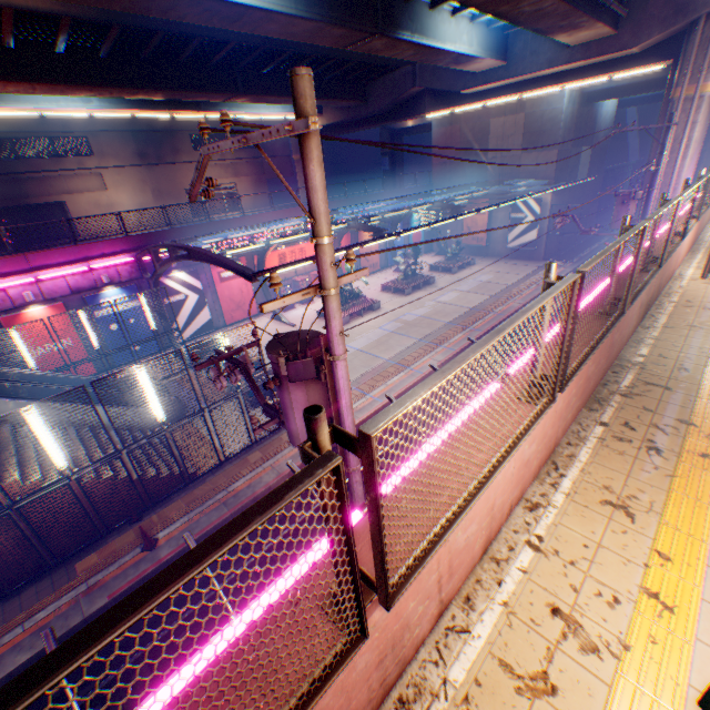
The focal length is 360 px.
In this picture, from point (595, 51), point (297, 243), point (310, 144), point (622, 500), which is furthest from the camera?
point (297, 243)

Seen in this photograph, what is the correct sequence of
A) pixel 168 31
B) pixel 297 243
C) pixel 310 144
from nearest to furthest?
pixel 310 144 < pixel 168 31 < pixel 297 243

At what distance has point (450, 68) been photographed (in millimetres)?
20438

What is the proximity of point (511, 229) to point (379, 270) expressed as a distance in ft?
42.0

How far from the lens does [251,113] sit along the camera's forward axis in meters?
27.4

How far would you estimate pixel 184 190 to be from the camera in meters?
39.9

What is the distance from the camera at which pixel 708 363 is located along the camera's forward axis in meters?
5.43

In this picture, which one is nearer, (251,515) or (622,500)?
(251,515)

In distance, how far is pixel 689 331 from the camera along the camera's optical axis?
639 centimetres

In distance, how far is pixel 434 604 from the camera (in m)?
2.54

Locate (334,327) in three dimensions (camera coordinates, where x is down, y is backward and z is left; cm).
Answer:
(-31, -405, 23)

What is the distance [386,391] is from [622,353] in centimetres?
1121

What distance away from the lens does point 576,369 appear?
3.63 m

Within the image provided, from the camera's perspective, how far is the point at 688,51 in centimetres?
1625

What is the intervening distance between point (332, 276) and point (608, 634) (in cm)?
374

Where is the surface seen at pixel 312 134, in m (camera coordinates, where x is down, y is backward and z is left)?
(-1.98, -3.20, 0.38)

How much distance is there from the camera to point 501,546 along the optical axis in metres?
3.19

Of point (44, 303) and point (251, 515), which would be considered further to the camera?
point (44, 303)

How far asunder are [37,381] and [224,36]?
713 inches

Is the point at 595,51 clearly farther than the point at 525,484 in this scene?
Yes

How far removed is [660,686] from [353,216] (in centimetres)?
2719

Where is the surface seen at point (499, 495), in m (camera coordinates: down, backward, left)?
(1.19, -3.01, -1.23)

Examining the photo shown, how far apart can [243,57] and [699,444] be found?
2607 cm
